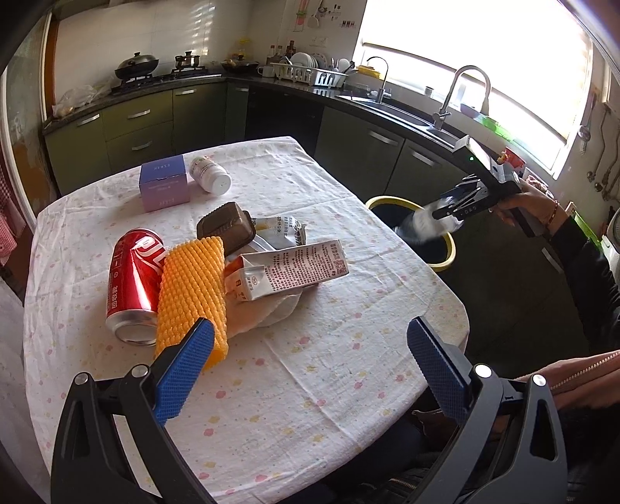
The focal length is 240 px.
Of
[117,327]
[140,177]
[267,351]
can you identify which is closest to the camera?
[117,327]

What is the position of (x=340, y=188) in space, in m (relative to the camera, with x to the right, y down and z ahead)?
(0.063, -0.131, 0.449)

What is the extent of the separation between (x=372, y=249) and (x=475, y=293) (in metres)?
0.760

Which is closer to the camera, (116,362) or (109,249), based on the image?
(116,362)

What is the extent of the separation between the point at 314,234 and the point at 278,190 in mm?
120

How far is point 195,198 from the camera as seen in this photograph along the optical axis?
354 millimetres

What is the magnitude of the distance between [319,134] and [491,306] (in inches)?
42.10

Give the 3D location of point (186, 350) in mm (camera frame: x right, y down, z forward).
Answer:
(-48, 38, 82)

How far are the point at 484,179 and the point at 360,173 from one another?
2.363 ft

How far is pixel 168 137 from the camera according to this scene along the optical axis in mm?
1212

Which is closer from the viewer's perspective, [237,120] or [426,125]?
[426,125]

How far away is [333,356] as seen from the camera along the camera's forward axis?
0.222 m

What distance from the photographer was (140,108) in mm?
945

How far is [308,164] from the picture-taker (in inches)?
19.44

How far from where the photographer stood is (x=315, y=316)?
0.251 meters

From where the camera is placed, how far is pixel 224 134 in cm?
151.3

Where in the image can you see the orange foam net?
(194, 295)

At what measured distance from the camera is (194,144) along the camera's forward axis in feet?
4.567

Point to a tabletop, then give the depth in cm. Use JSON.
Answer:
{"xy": [329, 372], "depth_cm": 20.9}
